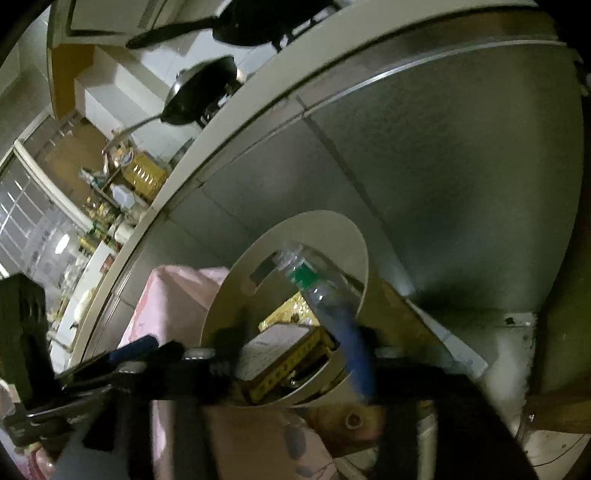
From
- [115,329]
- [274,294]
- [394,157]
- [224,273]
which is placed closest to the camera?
[394,157]

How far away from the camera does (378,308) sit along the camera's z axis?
0.157m

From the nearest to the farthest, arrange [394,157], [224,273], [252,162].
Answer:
[394,157], [252,162], [224,273]

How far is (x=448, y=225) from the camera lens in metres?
0.320

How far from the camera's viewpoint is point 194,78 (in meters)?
0.486

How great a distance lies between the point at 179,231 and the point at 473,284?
100.1 cm

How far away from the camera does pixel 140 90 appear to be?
83.1cm

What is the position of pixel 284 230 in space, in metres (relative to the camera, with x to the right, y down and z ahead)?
(-0.014, -0.012, 0.291)

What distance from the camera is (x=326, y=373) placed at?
0.442ft

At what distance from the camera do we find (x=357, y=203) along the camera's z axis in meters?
0.379

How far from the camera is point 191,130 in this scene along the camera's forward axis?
1020mm

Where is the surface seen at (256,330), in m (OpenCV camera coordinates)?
(-0.054, 0.125, 0.303)

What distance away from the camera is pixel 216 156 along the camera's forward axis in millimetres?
430

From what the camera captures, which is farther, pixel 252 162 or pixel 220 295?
pixel 252 162

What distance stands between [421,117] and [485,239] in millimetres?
239

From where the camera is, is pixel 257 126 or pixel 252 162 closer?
pixel 257 126

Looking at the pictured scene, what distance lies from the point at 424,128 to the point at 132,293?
96.6 centimetres

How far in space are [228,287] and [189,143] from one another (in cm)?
99.3

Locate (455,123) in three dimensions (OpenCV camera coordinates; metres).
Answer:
(0.186, -0.140, 0.198)

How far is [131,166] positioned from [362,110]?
1078 mm

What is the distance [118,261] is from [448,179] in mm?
972

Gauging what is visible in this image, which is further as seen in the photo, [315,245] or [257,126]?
[257,126]

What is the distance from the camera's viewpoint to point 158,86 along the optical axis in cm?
85.6
